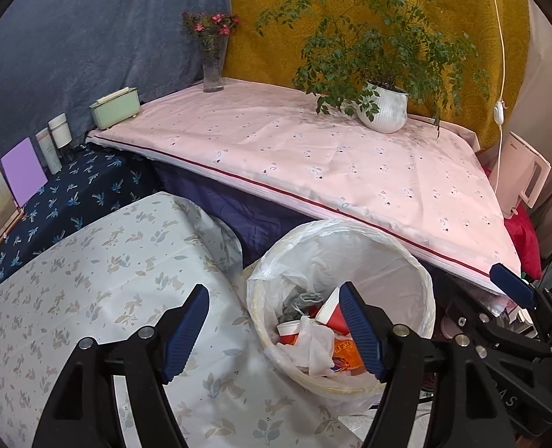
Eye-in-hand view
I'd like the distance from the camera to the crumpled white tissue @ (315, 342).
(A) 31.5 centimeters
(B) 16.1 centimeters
A
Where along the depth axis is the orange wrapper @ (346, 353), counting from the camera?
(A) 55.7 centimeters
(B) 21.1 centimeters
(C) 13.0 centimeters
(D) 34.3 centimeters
D
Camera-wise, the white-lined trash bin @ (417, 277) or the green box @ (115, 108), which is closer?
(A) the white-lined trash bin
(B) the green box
A
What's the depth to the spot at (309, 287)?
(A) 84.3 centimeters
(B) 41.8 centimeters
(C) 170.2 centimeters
B
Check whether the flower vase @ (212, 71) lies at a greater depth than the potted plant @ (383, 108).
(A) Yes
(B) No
A
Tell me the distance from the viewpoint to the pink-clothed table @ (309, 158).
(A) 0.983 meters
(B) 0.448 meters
B
